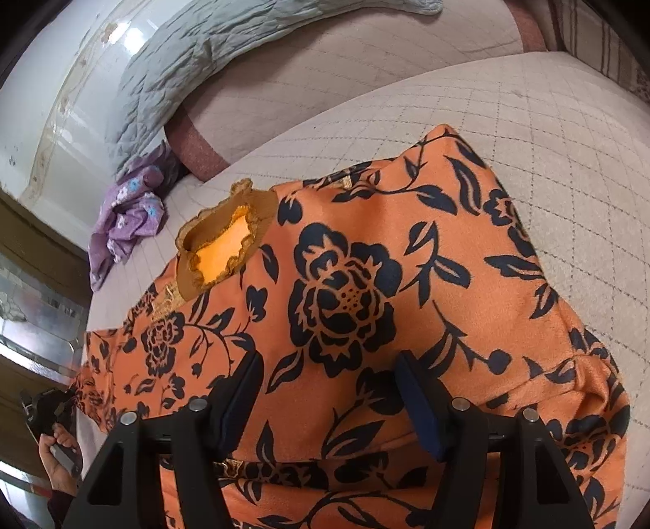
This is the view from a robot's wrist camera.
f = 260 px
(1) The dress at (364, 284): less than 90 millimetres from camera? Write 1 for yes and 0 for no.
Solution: 0
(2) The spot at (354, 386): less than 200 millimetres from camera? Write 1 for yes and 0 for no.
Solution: 1
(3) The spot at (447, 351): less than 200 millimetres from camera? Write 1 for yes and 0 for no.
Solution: 1
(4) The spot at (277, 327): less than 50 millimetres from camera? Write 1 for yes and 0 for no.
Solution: 0
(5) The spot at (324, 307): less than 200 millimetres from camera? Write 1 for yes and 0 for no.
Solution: 1
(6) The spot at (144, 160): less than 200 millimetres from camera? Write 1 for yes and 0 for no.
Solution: 0
